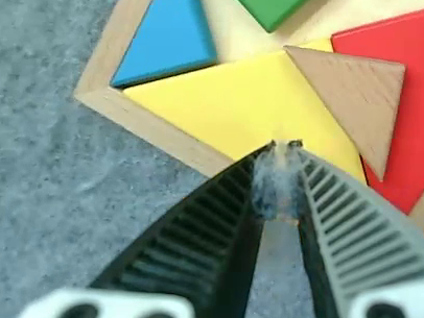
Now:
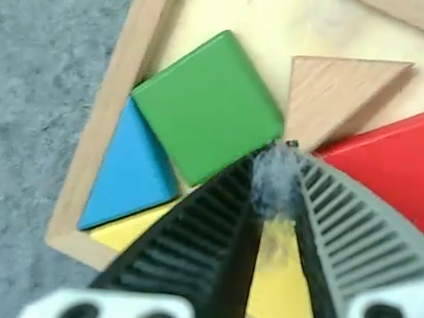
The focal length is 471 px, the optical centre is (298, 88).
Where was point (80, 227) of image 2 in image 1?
[113, 84]
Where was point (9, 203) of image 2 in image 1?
[38, 60]
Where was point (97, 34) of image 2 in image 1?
out of view
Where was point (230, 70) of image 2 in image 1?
out of view
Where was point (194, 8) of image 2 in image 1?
out of view
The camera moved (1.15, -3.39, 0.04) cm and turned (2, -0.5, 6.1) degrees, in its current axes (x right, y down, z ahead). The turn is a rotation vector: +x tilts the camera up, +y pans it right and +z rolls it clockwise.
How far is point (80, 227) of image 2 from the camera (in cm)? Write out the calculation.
In image 1: (113, 84)
Lens distortion: small
Without the rotation = (113, 84) rotated by (-2, 0.5, -6.1) degrees = (119, 120)
Disparity in y = 120 - 227 = -107 px
Pixels from centre = 120 - 88 = 32 px
Depth = (focal length * move down - pixels from centre * move ahead) / disparity = (471 * (-3.39) - 32 * 0.04) / (-107) = (-1596.69 - 1.28) / (-107) = -1597.97 / (-107) = 14.9 cm
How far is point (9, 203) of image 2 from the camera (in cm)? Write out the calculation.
In image 1: (38, 60)
Lens distortion: small
Without the rotation = (38, 60) rotated by (-2, 0.5, -6.1) degrees = (43, 104)
Disparity in y = 104 - 203 = -99 px
Pixels from centre = 104 - 88 = 16 px
Depth = (focal length * move down - pixels from centre * move ahead) / disparity = (471 * (-3.39) - 16 * 0.04) / (-99) = (-1596.69 - 0.64) / (-99) = -1597.33 / (-99) = 16.1 cm
